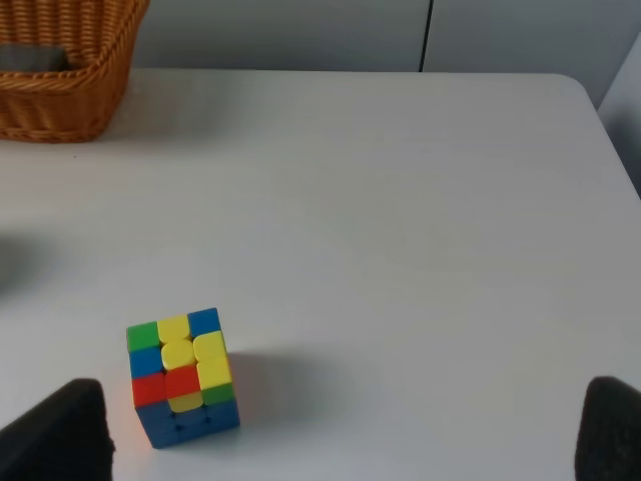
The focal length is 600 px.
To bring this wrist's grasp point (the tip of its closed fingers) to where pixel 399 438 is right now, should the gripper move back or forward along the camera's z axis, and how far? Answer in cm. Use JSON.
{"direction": "forward", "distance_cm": 26.2}

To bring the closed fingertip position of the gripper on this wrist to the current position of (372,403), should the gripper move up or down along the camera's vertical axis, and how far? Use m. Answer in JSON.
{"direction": "down", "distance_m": 0.073}

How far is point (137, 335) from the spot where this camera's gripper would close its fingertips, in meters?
0.257

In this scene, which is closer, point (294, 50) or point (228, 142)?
point (228, 142)

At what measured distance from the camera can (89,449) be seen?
0.111m

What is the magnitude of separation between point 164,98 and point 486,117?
32.2 centimetres

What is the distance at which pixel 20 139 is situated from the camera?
1.834 ft

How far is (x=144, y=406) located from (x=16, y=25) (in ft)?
1.627

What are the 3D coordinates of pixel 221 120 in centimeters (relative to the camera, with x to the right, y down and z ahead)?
(-9.5, -12.1, 59.2)

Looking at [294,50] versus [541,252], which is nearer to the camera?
[541,252]

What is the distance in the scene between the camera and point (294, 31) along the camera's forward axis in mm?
703

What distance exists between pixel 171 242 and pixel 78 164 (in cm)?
13.4

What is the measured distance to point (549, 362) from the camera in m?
0.418

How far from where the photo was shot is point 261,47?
0.719 m

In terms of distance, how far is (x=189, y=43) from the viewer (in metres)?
0.716

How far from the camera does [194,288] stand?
18.01 inches

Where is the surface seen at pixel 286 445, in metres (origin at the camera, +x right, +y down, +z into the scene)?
(-0.020, 0.125, 0.378)

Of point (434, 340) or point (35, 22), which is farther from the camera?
point (35, 22)

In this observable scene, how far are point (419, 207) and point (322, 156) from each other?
0.347 feet

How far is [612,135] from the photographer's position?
2.406 feet

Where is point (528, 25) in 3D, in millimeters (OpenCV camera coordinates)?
(238, -249, 692)

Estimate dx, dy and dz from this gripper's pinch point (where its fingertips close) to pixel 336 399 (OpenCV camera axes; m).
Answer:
(0.007, 0.071, 0.279)

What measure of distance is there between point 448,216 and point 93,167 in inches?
12.45

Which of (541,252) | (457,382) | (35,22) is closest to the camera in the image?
(457,382)

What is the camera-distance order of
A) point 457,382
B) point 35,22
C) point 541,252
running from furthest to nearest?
1. point 35,22
2. point 541,252
3. point 457,382

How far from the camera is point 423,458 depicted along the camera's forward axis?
37.3cm

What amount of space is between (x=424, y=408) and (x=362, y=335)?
67 millimetres
